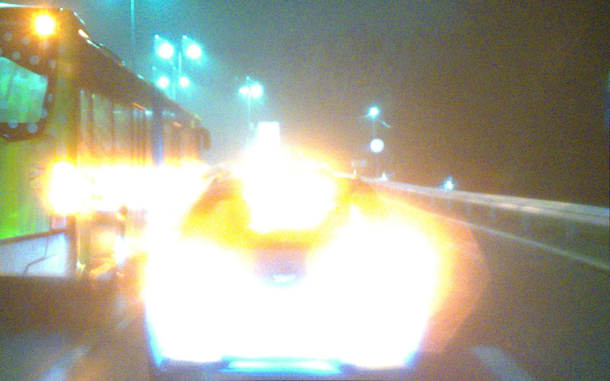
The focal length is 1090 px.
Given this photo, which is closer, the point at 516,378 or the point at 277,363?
the point at 277,363

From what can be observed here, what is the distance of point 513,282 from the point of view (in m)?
14.9

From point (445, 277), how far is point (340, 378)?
30.4 ft

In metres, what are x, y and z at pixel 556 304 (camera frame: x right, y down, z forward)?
(2.95, 1.37, 12.67)

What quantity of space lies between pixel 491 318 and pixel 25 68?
5.32m

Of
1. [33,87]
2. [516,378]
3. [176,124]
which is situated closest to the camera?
[516,378]

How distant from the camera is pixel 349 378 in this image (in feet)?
20.3

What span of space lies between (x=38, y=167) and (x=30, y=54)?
1.09 metres

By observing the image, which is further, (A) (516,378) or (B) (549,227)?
(B) (549,227)

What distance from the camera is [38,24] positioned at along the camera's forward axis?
10.5 m

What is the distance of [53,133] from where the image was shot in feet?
34.5

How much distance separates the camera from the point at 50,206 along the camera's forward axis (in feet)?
34.5

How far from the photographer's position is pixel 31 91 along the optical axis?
34.4ft

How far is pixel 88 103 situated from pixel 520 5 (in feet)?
79.5

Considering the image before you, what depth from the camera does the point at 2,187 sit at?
34.4ft

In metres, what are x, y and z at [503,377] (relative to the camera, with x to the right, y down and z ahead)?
(1.50, 1.42, 8.15)

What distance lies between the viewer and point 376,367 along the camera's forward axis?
20.4 ft

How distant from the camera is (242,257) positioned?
20.6 feet

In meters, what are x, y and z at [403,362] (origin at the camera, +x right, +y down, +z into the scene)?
(0.59, 1.02, 6.32)

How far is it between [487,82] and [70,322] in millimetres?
34978

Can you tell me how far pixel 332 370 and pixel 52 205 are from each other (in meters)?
5.13

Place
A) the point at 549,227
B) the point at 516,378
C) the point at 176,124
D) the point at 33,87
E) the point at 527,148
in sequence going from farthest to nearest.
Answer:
the point at 527,148 > the point at 549,227 > the point at 176,124 > the point at 33,87 > the point at 516,378

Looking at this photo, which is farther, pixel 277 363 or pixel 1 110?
pixel 1 110
